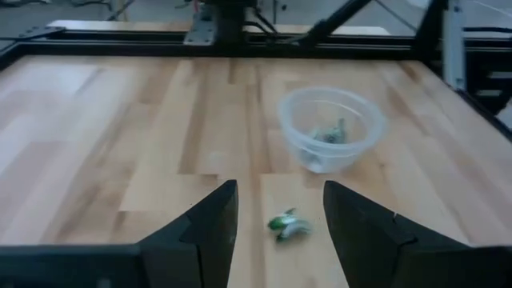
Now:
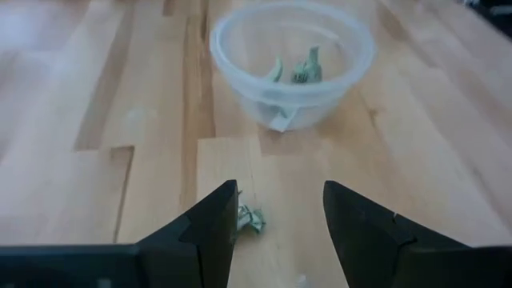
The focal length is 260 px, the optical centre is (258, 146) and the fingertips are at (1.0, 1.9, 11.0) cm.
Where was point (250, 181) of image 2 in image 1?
[297, 204]
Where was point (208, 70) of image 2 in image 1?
[264, 126]
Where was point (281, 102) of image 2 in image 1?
[320, 154]
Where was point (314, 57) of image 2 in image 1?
[341, 125]
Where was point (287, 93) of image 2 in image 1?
[322, 147]
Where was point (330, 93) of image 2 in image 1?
[352, 150]
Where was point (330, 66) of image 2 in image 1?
[353, 132]
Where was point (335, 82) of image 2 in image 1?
[356, 144]
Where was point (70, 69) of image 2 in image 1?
[167, 120]
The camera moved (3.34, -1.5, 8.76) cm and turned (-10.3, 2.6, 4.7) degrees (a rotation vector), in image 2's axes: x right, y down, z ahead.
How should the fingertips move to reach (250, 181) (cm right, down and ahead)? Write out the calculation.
Match in image 1: (297, 204)
Lens distortion: small
Corrected for the turn = (297, 204) rotated by (10.3, -2.6, -4.7) degrees = (287, 153)
Disparity in x = 287 - 250 = 37 px
Pixels from centre = 287 - 258 = 29 px
Depth = (focal length * move right - pixels from centre * move ahead) / disparity = (260 * 3.34 - 29 * 8.76) / 37 = (868.4 - 254.04) / 37 = 614.36 / 37 = 16.6 cm
Right of the camera = (x - centre x) * depth / focal length = (250 - 258) * 16.6 / 260 = -0.5 cm
Down from the camera = (y - centre y) * depth / focal length = (181 - 146) * 16.6 / 260 = 2.2 cm
From the fingertips = (right, down, depth) - fingertips = (-0.5, 2.2, 16.6) - (1.0, 1.9, 11.0) = (-1.5, 0.3, 5.6) cm
Between the fingers? no
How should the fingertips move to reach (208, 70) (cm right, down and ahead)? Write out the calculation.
Match in image 1: (264, 126)
Lens distortion: small
Corrected for the turn = (264, 126) rotated by (10.3, -2.6, -4.7) degrees = (249, 78)
Disparity in x = 249 - 208 = 41 px
Pixels from centre = 249 - 258 = -9 px
Depth = (focal length * move right - pixels from centre * move ahead) / disparity = (260 * 3.34 - (-9) * 8.76) / 41 = (868.4 - (-78.84)) / 41 = 947.24 / 41 = 23.1 cm
Right of the camera = (x - centre x) * depth / focal length = (208 - 258) * 23.1 / 260 = -4.4 cm
Down from the camera = (y - centre y) * depth / focal length = (70 - 146) * 23.1 / 260 = -6.8 cm
From the fingertips = (right, down, depth) - fingertips = (-4.4, -6.8, 23.1) - (1.0, 1.9, 11.0) = (-5.4, -8.7, 12.1) cm
Between the fingers? no
